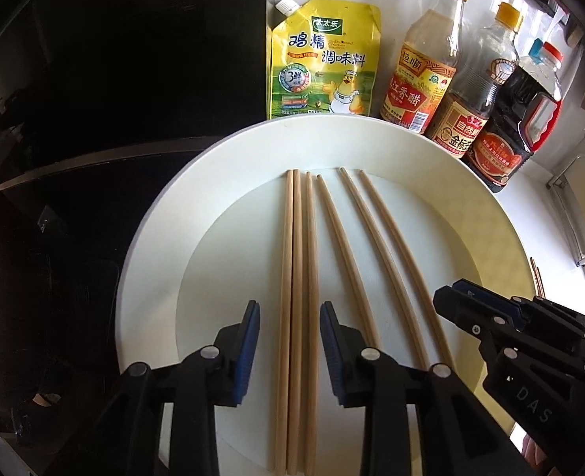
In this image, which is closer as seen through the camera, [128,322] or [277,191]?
[128,322]

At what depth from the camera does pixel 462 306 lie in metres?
0.10

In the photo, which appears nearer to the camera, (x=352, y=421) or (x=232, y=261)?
(x=352, y=421)

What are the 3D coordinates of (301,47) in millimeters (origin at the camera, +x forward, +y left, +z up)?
(207, -10, 210)

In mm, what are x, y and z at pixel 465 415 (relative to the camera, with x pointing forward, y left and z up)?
(43, -52, -52)

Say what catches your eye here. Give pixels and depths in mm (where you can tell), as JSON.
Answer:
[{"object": "yellow seasoning pouch", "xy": [324, 57], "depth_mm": 220}, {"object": "wide white plate", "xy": [152, 239], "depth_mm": 125}, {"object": "wire rack", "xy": [574, 206]}]

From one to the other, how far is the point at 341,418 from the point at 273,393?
49 mm

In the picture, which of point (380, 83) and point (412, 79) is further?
point (380, 83)

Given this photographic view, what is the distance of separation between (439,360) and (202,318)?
0.589 feet

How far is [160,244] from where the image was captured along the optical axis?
0.13m

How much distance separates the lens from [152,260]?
12.6 cm

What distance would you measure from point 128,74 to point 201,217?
186 millimetres

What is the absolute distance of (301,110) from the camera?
26.3cm

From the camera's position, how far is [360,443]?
0.11m

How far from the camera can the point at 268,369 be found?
0.451 ft

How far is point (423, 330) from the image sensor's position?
15.5cm

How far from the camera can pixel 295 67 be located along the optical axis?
0.731ft

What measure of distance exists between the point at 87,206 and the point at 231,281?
0.734 feet
